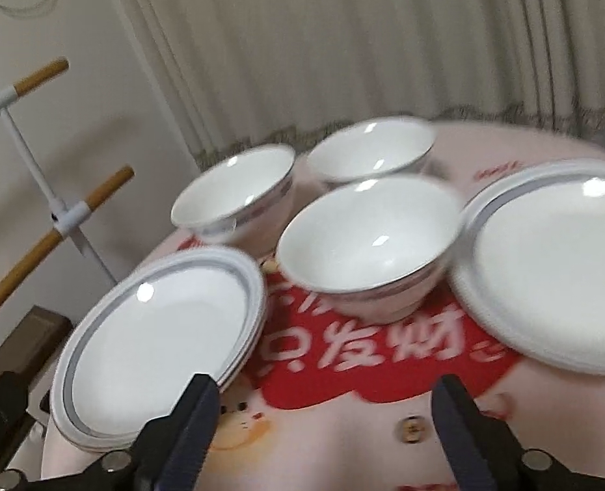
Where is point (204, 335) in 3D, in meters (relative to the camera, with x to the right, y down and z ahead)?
(-0.076, 0.068, 0.296)

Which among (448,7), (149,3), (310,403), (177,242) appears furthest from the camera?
(149,3)

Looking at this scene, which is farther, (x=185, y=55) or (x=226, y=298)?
(x=185, y=55)

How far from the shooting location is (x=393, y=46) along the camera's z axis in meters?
1.146

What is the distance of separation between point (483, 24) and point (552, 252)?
99.6 centimetres

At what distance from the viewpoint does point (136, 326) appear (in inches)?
13.31

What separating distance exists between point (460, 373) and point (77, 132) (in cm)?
171.7

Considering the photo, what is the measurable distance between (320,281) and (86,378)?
22.0cm

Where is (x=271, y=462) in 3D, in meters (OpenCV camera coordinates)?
(-0.019, 0.123, 0.206)

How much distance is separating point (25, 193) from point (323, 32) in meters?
1.223

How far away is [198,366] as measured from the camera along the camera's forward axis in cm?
27.2

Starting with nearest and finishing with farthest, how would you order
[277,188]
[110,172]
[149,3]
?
[277,188] → [149,3] → [110,172]

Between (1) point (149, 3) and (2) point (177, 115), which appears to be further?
(2) point (177, 115)

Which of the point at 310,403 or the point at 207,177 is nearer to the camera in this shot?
the point at 310,403

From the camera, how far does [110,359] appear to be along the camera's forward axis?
0.311 m

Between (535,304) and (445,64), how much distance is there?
1120mm

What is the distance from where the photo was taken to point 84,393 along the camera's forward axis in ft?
0.923

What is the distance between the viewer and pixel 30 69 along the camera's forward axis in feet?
4.047

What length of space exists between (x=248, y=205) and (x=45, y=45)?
1.627 m

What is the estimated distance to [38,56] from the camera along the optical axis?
125.7cm

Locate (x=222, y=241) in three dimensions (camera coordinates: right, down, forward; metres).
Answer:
(-0.071, -0.004, 0.351)

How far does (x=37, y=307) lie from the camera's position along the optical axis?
1.245m

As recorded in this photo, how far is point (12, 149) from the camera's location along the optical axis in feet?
3.887
